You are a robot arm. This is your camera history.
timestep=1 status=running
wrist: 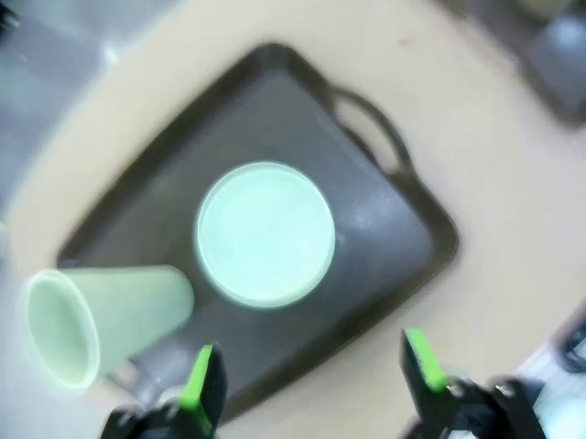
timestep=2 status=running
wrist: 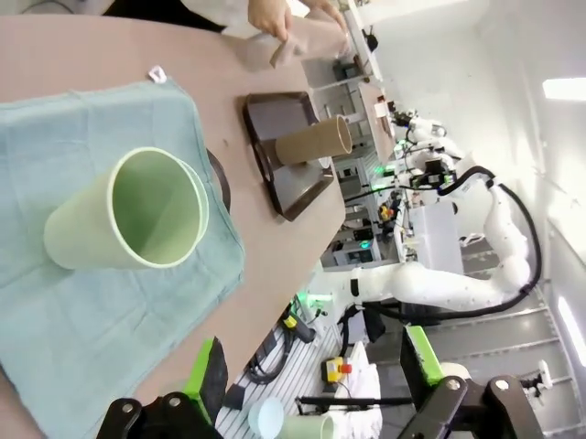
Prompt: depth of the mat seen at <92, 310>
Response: 30.3 centimetres

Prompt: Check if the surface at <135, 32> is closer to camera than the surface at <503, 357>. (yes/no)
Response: Yes

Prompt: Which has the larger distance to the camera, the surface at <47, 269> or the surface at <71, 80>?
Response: The surface at <71, 80>

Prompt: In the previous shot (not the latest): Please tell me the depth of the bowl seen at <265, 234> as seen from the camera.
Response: 26.9 centimetres

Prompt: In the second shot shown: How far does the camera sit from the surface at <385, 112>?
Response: 262.2 centimetres

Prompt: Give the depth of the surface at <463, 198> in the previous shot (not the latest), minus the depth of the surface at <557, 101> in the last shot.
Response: -222.9 centimetres

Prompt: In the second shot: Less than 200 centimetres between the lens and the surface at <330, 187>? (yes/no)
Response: Yes

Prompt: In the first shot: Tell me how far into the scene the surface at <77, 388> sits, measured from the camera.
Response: 17.9 centimetres

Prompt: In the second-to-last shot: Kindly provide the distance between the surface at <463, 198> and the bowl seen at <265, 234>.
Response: 18.8 centimetres

